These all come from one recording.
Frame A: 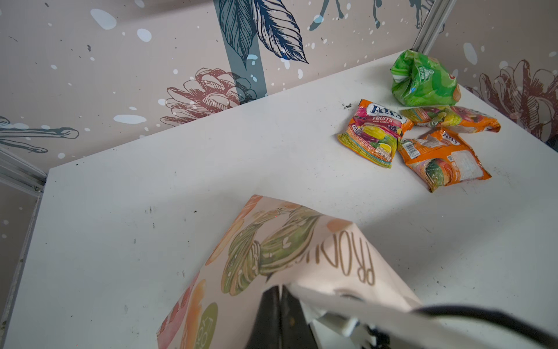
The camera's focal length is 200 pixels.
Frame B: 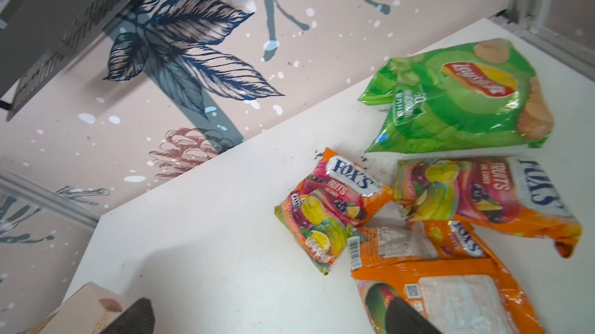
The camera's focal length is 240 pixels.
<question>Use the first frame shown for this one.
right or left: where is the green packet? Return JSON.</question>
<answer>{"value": "right"}</answer>
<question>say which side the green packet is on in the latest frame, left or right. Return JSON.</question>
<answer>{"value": "right"}</answer>
